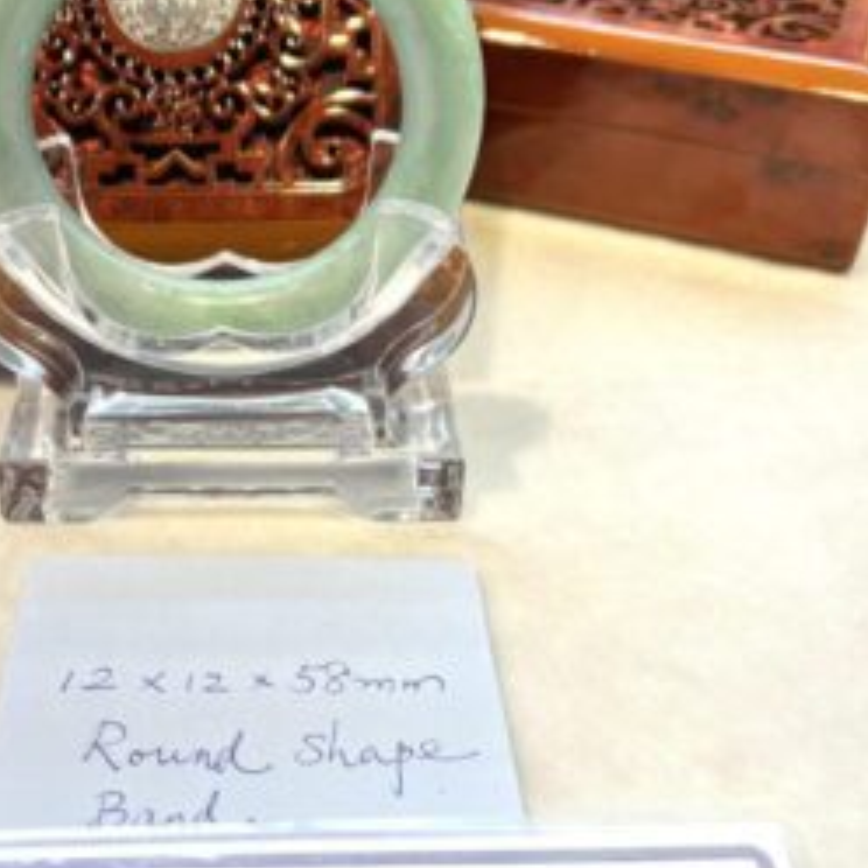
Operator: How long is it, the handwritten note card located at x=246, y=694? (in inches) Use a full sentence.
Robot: Along its longest axis, the handwritten note card located at x=246, y=694 measures 2.9 in.
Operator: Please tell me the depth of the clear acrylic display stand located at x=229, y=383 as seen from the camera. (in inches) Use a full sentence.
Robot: The camera sees the clear acrylic display stand located at x=229, y=383 at a depth of 14.7 in.
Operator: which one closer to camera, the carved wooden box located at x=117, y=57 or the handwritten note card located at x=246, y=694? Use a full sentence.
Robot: Between the handwritten note card located at x=246, y=694 and the carved wooden box located at x=117, y=57, the nearer to the camera turns out to be the handwritten note card.
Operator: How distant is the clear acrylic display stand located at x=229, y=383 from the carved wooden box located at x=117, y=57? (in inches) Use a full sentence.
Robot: The actual distance between the carved wooden box located at x=117, y=57 and the clear acrylic display stand located at x=229, y=383 is close to 2.6 in.
